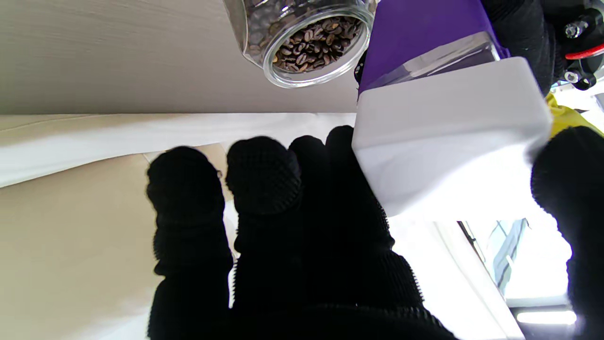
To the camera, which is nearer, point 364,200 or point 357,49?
point 364,200

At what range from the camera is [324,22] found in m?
0.18

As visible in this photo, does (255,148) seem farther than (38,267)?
No

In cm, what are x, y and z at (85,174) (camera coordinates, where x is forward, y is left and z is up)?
(32.0, 28.0, -0.9)

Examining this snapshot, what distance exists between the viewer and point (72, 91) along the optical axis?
0.30m

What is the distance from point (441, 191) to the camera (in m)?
0.10

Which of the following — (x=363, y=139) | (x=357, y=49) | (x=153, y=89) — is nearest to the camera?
(x=363, y=139)

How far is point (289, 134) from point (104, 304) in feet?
1.39

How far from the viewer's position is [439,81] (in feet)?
0.30

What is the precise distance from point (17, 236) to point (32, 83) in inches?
6.48

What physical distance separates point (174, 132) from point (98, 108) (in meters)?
0.10

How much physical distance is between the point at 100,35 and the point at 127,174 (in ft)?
0.57

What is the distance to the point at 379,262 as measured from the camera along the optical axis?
0.289ft

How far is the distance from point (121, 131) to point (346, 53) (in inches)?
13.03

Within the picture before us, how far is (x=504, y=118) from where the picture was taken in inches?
2.92

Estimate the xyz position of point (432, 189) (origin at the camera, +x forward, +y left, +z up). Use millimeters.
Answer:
(96, -46, -8)

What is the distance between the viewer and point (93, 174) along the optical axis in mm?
326

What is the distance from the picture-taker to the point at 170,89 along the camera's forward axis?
0.37m

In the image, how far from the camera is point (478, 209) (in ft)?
0.32

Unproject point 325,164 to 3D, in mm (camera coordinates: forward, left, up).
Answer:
(107, -7, 1)

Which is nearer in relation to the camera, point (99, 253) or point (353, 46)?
point (353, 46)

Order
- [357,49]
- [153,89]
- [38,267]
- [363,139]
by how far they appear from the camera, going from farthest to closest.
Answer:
[153,89] → [38,267] → [357,49] → [363,139]

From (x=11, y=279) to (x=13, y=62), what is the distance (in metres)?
0.21
